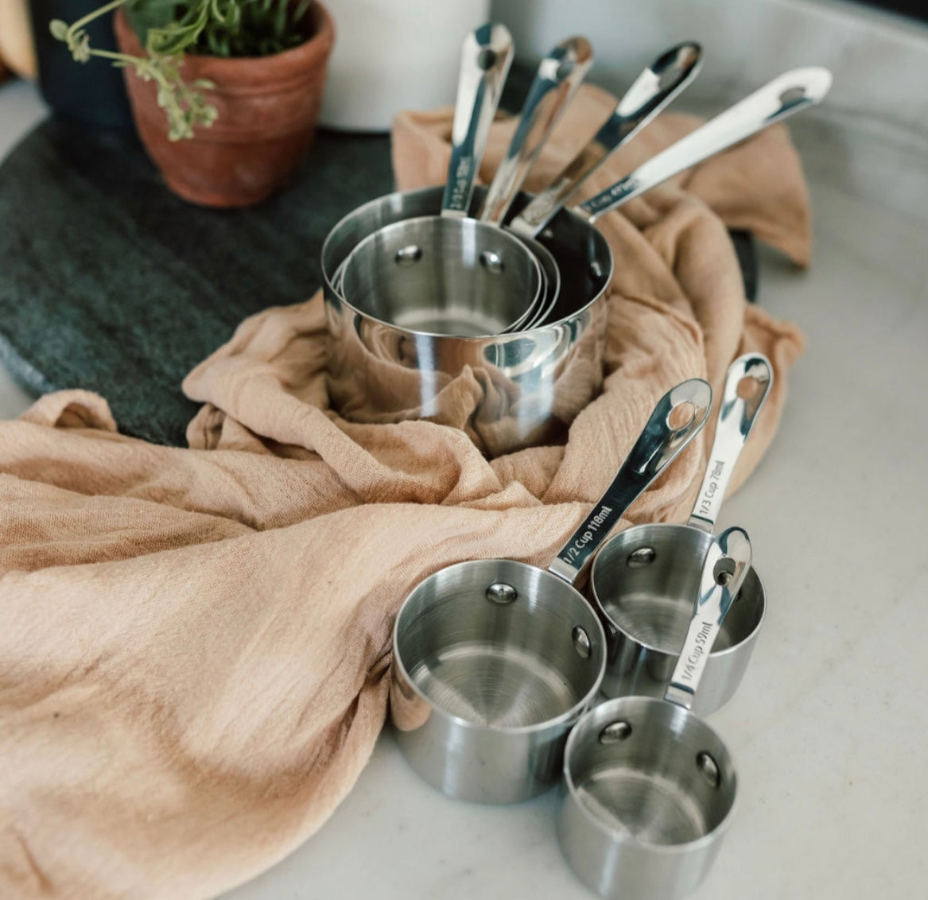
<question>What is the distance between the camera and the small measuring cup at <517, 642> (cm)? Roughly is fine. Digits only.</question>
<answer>50</answer>
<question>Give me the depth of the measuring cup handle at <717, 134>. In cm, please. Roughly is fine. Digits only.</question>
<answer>55</answer>
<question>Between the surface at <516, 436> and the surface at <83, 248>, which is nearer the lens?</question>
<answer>surface at <516, 436></answer>
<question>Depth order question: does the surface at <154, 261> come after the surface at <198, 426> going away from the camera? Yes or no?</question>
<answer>yes</answer>
